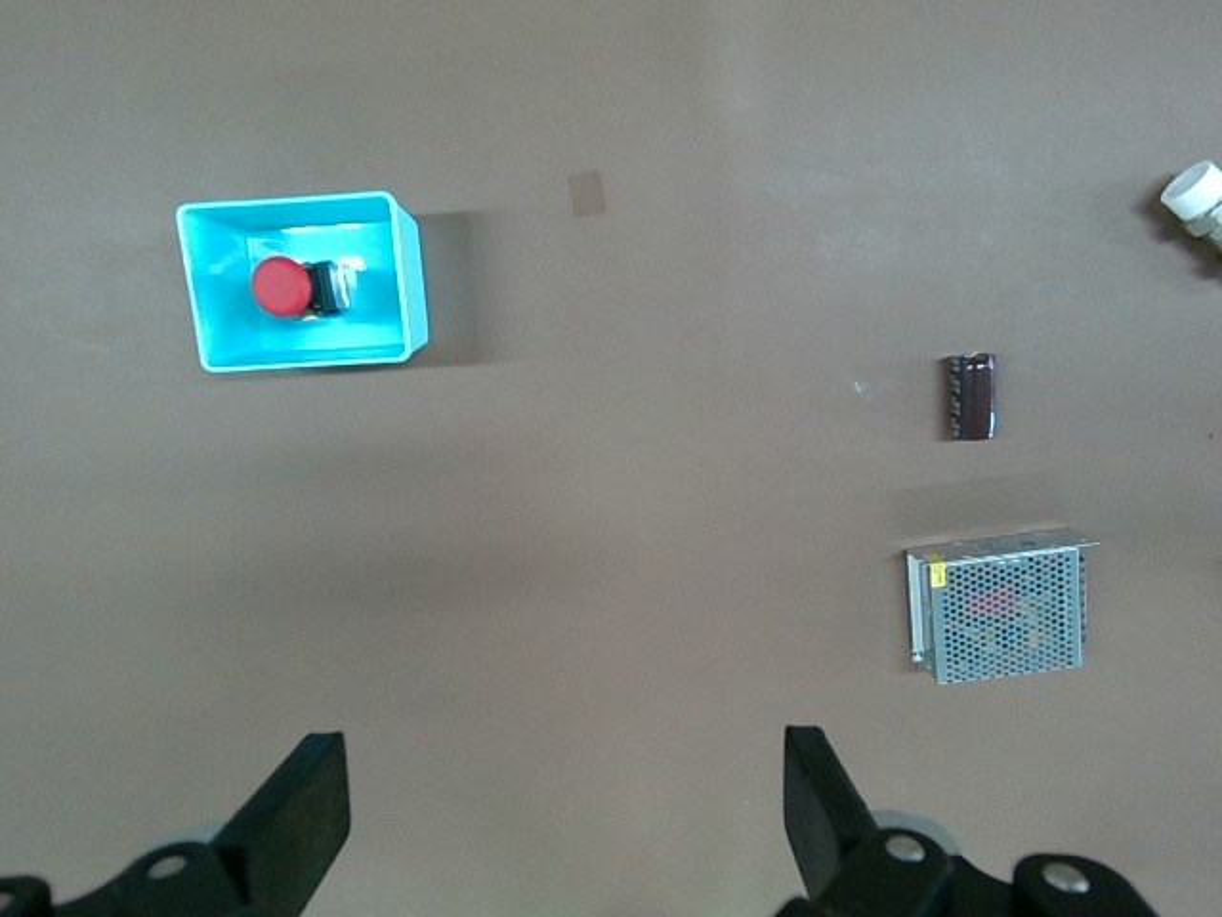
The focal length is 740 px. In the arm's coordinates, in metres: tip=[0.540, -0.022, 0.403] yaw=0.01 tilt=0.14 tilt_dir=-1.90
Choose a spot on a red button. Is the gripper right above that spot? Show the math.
Red button: at (281, 287)
Where the gripper would land: (627, 432)
Gap right in the picture ≈ -0.219 m
Gap up in the picture ≈ 0.112 m
Picture right, in the arm's axes = (cos(yaw), sin(yaw)) = (cos(0.01), sin(0.01)) = (1.000, 0.010)
Picture up, in the arm's axes = (-sin(yaw), cos(yaw)) = (-0.010, 1.000)
Move = gap right · picture right + gap up · picture up = -0.219 · (1.000, 0.010) + 0.112 · (-0.010, 1.000) = (-0.220, 0.110) m
New position = tip + move = (0.540, -0.022) + (-0.220, 0.110) = (0.320, 0.088) m
Length of the move = √((-0.220)² + 0.110²) = 0.246 m
Lined up (within 0.02 m)? 0.246 ≥ 0.02, so no
